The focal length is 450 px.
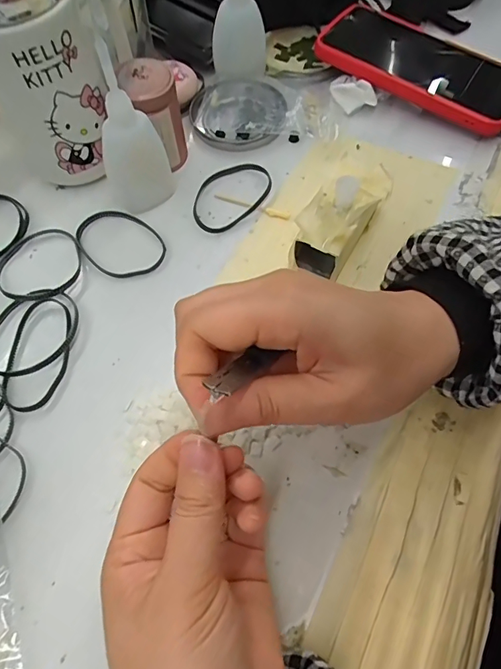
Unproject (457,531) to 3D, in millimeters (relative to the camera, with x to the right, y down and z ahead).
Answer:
(103, 98, 222)

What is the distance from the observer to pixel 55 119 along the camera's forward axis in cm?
29.0

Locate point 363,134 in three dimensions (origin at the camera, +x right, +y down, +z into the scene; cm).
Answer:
(9.2, -16.3, 36.2)

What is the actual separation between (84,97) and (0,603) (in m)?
0.29

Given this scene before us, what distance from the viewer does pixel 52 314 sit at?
0.29m

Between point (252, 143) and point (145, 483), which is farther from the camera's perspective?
point (252, 143)

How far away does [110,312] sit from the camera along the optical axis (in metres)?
0.29

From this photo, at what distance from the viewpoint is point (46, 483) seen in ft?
0.78

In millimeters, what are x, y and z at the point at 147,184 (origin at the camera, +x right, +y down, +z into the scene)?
(-74, -107, 318)

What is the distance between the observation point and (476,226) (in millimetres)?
266

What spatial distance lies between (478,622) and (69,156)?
0.37 metres

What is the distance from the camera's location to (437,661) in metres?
0.20

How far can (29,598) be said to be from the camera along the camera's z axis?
21.2cm

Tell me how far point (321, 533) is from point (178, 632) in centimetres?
9.9

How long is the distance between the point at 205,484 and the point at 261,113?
31.4cm

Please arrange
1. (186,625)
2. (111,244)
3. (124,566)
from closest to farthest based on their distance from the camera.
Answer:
1. (186,625)
2. (124,566)
3. (111,244)

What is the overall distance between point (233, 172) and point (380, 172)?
111mm

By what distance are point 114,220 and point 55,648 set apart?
256 mm

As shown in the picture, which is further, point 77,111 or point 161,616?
point 77,111

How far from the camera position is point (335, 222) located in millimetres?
275

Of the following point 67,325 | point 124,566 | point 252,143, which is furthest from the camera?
point 252,143

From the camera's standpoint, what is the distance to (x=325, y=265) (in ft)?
0.96

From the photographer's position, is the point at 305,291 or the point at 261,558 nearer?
the point at 305,291
